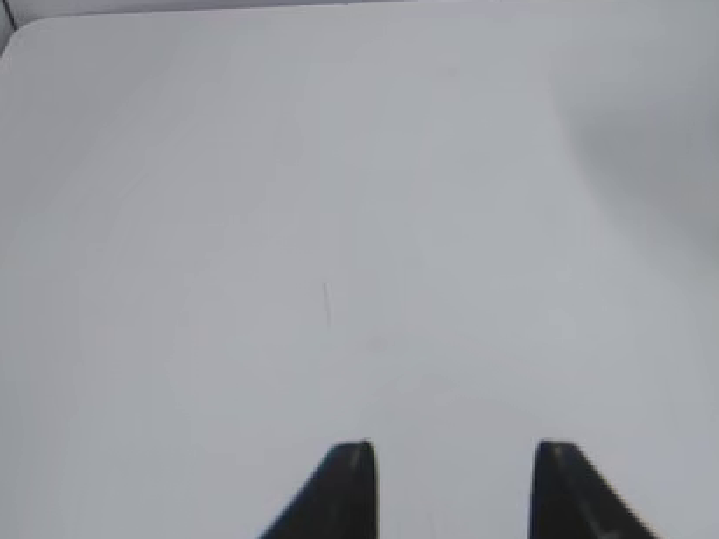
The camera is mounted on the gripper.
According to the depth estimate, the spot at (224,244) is 50.0 centimetres from the camera.
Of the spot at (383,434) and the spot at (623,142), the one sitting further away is the spot at (623,142).
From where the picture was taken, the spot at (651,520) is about 36.4 centimetres away.
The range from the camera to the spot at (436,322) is 44.9 centimetres.
